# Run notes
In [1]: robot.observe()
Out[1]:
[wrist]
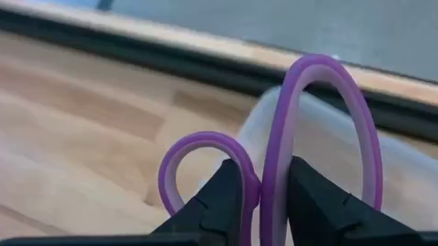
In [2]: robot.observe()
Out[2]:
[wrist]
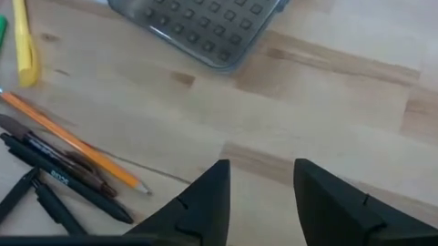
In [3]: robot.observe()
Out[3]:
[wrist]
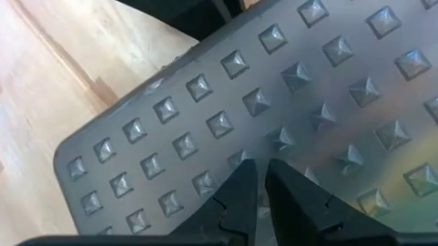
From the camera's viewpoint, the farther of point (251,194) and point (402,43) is point (402,43).
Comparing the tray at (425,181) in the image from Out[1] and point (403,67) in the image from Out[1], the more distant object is point (403,67) in the image from Out[1].
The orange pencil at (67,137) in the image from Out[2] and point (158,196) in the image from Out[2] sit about 102 millimetres from each other.
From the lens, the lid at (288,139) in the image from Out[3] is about 118 millimetres away.
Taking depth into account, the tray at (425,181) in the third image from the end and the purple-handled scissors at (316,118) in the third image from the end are 77 millimetres apart.
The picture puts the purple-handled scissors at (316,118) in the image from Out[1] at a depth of 199 millimetres.
